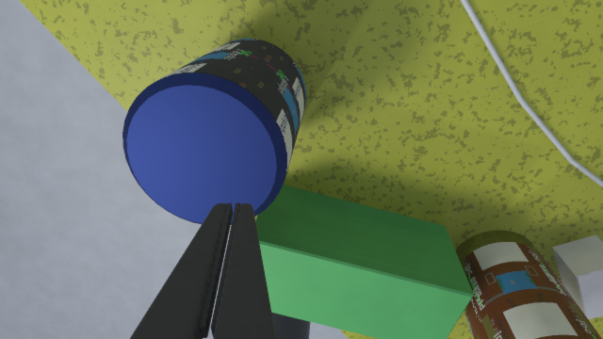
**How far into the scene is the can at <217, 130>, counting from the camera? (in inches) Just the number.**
6.2

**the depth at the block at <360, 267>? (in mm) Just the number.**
227

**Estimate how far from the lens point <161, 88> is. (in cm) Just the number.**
15.1

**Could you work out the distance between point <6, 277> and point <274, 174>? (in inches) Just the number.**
60.4

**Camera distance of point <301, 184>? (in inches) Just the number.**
11.4

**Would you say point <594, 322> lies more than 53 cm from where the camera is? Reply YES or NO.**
NO

